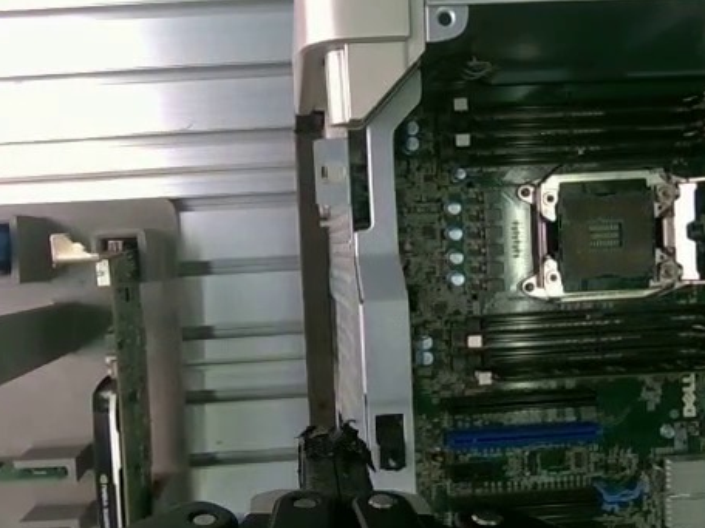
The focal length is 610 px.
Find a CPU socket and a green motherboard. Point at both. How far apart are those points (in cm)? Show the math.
CPU socket: pixel (603, 230), depth ≈ 35.8 cm
Green motherboard: pixel (626, 416), depth ≈ 36.4 cm
Offset across the image ≈ 11.3 cm
Depth offset = 36.4 − 35.8 = 0.6 cm
Distance = √(offset across the image² + depth offset²) = √(11.3² + 0.6²) = 11.3 cm
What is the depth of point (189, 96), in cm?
37.1
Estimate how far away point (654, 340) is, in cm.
36.1
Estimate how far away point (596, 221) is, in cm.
35.8
